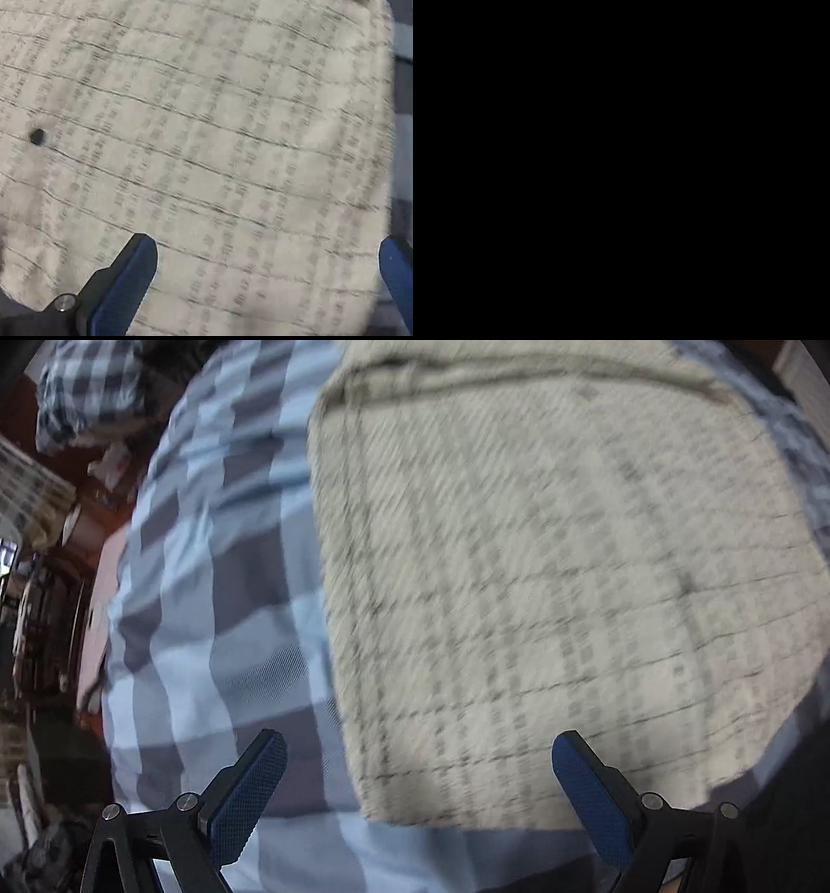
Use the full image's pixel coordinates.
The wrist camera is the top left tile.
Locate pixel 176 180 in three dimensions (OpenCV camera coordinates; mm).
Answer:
(-23, 9, 226)

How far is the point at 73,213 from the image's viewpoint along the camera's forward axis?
228 millimetres

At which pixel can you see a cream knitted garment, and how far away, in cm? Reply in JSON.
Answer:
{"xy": [176, 94], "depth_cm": 23.6}

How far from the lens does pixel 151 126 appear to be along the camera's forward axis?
23.3cm

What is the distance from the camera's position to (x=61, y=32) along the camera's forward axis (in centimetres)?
26.0

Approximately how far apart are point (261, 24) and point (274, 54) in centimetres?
3.4

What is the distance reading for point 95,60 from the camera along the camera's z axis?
0.248 meters

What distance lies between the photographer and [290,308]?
0.207 m

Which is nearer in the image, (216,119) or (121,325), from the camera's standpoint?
(121,325)

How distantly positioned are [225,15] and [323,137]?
0.138 metres

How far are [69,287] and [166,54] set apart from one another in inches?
8.06

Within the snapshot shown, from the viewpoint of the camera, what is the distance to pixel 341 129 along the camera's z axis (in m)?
0.217

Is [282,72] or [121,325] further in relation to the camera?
[282,72]

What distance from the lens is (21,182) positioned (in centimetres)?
23.5

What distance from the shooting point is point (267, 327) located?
20.5 centimetres

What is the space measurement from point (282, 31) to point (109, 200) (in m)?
0.200

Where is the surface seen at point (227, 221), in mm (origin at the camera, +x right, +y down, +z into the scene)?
(15, 39, 223)
